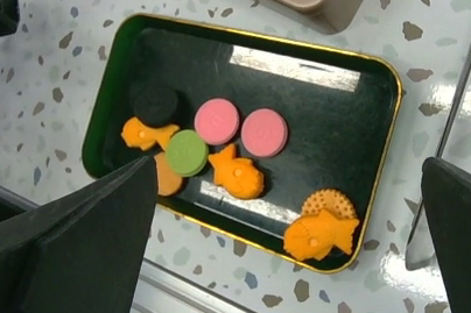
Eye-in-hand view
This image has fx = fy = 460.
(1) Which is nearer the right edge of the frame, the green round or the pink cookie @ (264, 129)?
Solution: The pink cookie
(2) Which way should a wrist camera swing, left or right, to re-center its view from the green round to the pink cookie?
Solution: Right
